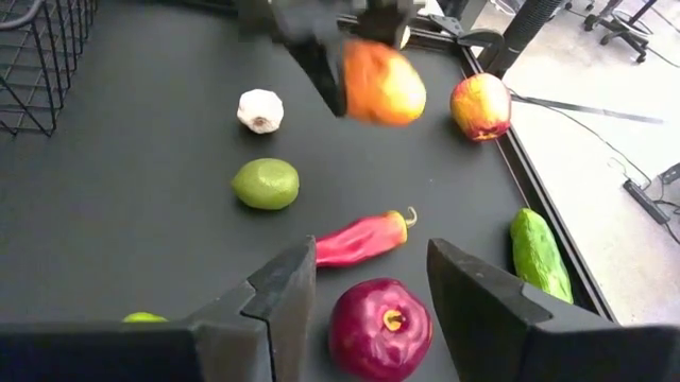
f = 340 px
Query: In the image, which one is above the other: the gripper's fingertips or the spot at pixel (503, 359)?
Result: The gripper's fingertips.
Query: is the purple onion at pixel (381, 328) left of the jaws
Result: No.
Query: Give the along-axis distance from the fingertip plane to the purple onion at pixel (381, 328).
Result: 8.2cm.
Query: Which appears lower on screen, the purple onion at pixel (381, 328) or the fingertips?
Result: The purple onion at pixel (381, 328).
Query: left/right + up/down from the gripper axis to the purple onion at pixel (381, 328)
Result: Right: 1.5cm, down: 10.5cm.
